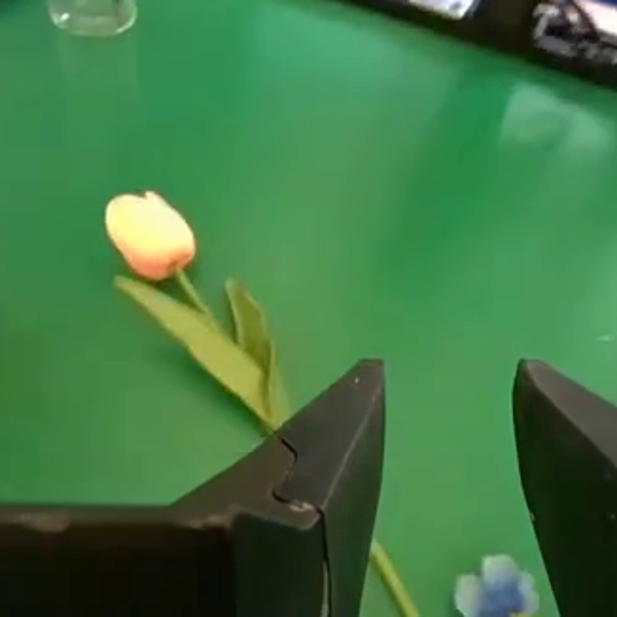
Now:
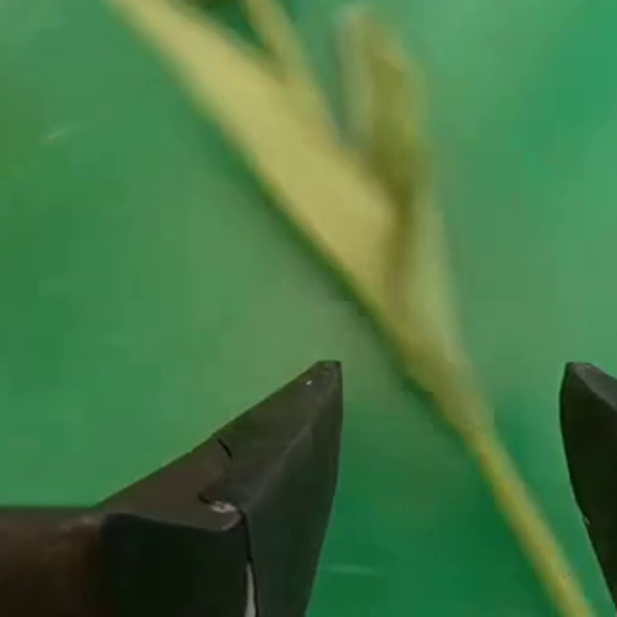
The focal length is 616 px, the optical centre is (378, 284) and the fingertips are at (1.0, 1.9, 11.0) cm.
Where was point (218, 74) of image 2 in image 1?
[168, 320]
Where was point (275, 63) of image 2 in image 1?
[196, 308]
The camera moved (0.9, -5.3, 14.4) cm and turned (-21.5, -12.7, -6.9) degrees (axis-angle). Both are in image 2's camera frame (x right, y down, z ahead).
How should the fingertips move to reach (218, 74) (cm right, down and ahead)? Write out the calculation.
Match in image 1: (168, 320)
Lens distortion: small
With the camera's turn undone = (168, 320) rotated by (21.5, 12.7, 6.9) degrees = (317, 68)
Disparity in x = 317 − 218 = 99 px
Pixels from centre = 317 − 378 = -61 px
Depth = (focal length × move right − pixels from centre × move ahead) ÷ disparity = (616 × 0.9 − (-61) × 14.4) ÷ 99 = (554.4 − (-878.4)) ÷ 99 = 1432.8 ÷ 99 = 14.5 cm
Right of the camera = (x − centre x) × depth ÷ focal length = (218 − 378) × 14.5 ÷ 616 = -3.8 cm
Down from the camera = (y − centre y) × depth ÷ focal length = (74 − 284) × 14.5 ÷ 616 = -4.9 cm
Offset = (right, down, depth) − fingertips = (-3.8, -4.9, 14.5) − (1.0, 1.9, 11.0) = (-4.8, -6.8, 3.5) cm
Between the fingers? no
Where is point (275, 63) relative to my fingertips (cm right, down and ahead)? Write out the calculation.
Match in image 1: (196, 308)
Lens distortion: small
With the camera's turn undone = (196, 308) rotated by (21.5, 12.7, 6.9) degrees = (345, 57)
Disparity in x = 345 − 275 = 70 px
Pixels from centre = 345 − 378 = -33 px
Depth = (focal length × move right − pixels from centre × move ahead) ÷ disparity = (616 × 0.9 − (-33) × 14.4) ÷ 70 = (554.4 − (-475.2)) ÷ 70 = 1029.6 ÷ 70 = 14.7 cm
Right of the camera = (x − centre x) × depth ÷ focal length = (275 − 378) × 14.7 ÷ 616 = -2.5 cm
Down from the camera = (y − centre y) × depth ÷ focal length = (63 − 284) × 14.7 ÷ 616 = -5.3 cm
Offset = (right, down, depth) − fingertips = (-2.5, -5.3, 14.7) − (1.0, 1.9, 11.0) = (-3.5, -7.2, 3.7) cm
Between the fingers? no
